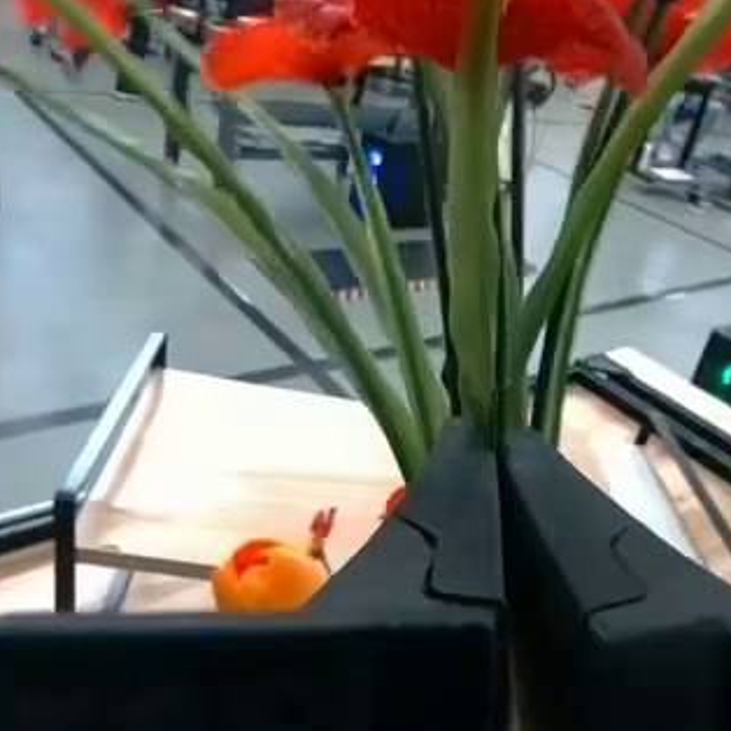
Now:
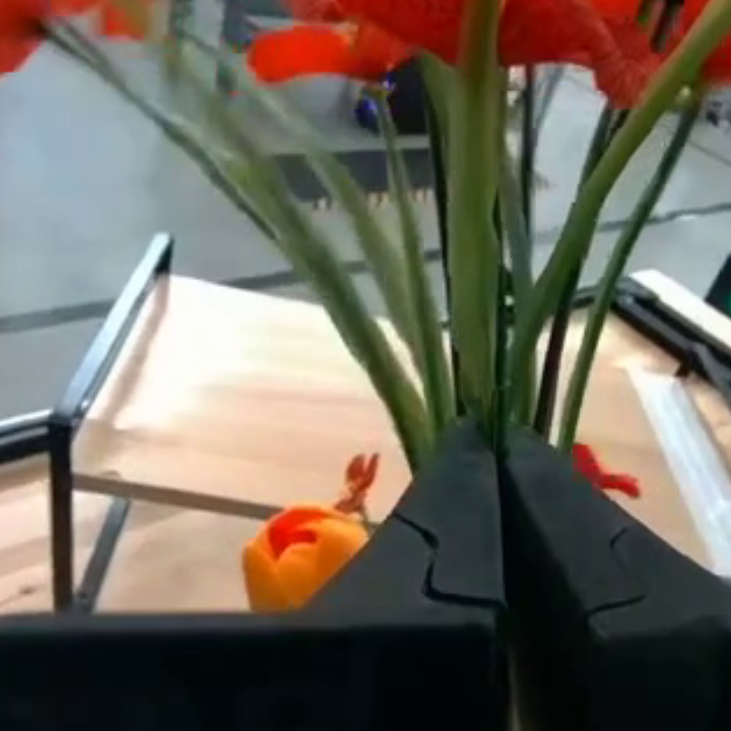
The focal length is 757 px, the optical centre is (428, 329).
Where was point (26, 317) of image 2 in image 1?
[28, 421]
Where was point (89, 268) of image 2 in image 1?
[90, 372]
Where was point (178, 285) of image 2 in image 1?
[173, 377]
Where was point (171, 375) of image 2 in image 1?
[167, 459]
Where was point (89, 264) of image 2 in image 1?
[90, 367]
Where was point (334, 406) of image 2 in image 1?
[316, 481]
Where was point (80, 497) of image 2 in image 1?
[83, 569]
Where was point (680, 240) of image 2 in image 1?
[669, 319]
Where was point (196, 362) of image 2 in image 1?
[190, 445]
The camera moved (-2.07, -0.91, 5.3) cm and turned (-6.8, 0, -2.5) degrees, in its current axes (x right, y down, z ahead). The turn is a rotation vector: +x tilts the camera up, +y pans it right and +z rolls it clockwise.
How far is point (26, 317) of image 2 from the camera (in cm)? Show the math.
Same point in image 1: (28, 421)
Lens distortion: small
Corrected for the turn = (28, 421) rotated by (6.8, 0, 2.5) degrees = (29, 313)
Disparity in y = 313 - 317 = -4 px, too small to triangulate
Estimated depth ≈ 211.7 cm
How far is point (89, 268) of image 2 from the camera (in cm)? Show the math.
Same point in image 1: (90, 372)
Lens distortion: small
Corrected for the turn = (90, 372) rotated by (6.8, 0, 2.5) degrees = (90, 267)
Disparity in x = 90 - 89 = 1 px, too small to triangulate
Estimated depth ≈ 239.8 cm
